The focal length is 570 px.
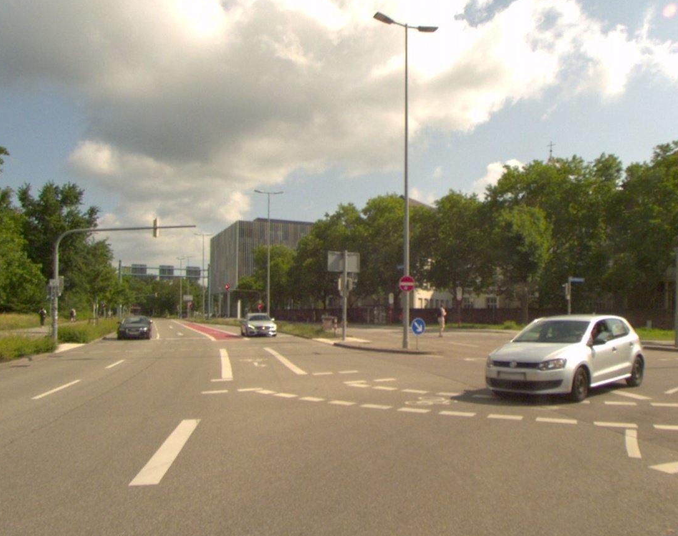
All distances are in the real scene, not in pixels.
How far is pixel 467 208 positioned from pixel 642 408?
59.6 metres

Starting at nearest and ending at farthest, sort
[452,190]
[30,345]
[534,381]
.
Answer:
[534,381]
[30,345]
[452,190]

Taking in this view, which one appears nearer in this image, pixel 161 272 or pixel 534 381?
pixel 534 381

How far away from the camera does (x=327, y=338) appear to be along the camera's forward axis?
31.3m

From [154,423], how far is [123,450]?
5.68 feet

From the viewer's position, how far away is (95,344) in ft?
97.3

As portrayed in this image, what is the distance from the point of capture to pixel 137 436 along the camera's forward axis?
304 inches

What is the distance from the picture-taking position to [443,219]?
73.8 m

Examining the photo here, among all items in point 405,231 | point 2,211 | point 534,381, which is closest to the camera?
point 534,381

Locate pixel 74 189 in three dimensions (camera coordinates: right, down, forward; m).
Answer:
(-35.26, -10.25, 80.12)

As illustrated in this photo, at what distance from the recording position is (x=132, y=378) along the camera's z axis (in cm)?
1479

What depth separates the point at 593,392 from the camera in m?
9.34

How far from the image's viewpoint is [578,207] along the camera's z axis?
2449 inches

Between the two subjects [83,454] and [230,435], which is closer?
[83,454]

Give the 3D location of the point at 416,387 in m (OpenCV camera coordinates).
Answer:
(1.70, 2.59, 11.86)

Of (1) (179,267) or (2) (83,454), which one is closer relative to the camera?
(2) (83,454)

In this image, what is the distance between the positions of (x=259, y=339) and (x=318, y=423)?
24.4 m

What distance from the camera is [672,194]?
175ft

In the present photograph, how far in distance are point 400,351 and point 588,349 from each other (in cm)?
1222

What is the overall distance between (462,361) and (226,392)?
8523mm

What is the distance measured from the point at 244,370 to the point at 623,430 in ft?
35.8

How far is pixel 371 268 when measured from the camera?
242 feet

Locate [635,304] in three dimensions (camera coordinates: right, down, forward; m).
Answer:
(37.30, 4.53, 68.37)
